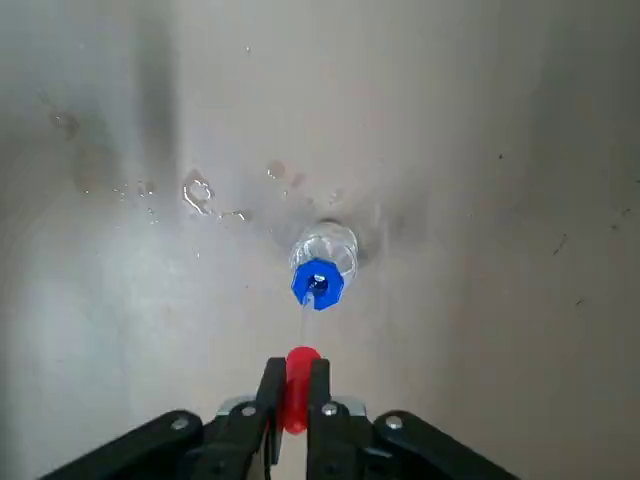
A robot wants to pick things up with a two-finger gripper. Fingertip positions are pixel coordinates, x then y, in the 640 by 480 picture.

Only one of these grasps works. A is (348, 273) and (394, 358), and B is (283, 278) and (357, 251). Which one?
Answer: B

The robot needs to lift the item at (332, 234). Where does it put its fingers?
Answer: [[286, 251], [365, 279]]

